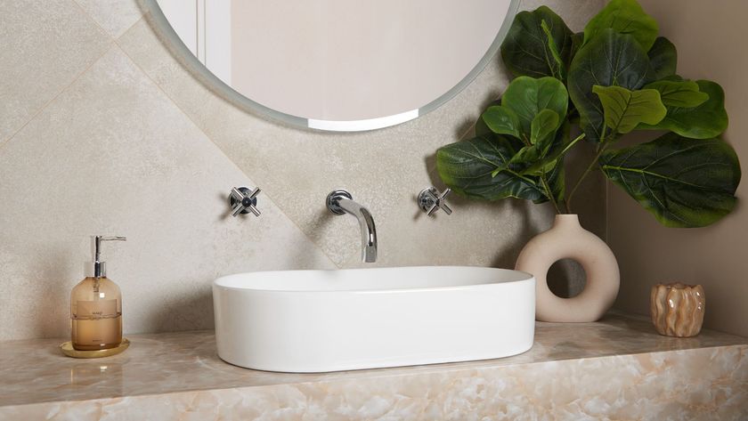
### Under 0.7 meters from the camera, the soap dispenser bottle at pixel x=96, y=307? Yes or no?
No.

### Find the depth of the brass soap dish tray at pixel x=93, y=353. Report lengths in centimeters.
Its depth is about 161.2 centimeters.

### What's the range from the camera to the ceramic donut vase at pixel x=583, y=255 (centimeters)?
The ceramic donut vase at pixel x=583, y=255 sits about 190.8 centimeters away.

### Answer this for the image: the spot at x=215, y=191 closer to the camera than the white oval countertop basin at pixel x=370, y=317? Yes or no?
No.

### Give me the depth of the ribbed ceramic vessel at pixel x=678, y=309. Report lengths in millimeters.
Maybe 1731 millimeters.

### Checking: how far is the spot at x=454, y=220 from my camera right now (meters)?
Roughly 2.001 meters from the viewpoint.

